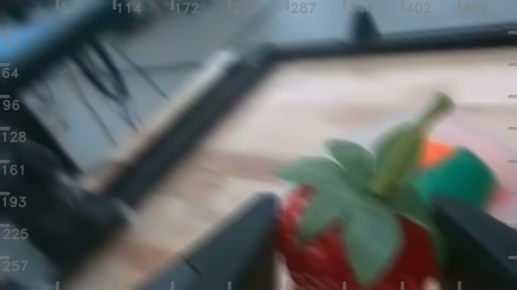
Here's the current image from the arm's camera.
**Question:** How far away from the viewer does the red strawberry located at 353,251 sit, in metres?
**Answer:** 0.090 m.

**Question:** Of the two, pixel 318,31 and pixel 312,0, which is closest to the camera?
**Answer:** Pixel 318,31.

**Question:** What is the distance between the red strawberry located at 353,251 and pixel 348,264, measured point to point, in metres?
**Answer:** 0.003 m.

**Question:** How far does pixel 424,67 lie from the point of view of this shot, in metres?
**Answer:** 0.544 m.

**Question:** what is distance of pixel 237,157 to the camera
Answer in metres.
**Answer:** 0.584 m.

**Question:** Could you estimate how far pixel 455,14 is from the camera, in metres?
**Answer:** 2.392 m.

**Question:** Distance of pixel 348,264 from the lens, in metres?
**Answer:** 0.091 m.

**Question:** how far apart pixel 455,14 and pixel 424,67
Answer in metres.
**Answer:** 2.086 m.

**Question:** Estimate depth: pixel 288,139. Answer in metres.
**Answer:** 0.559 m.

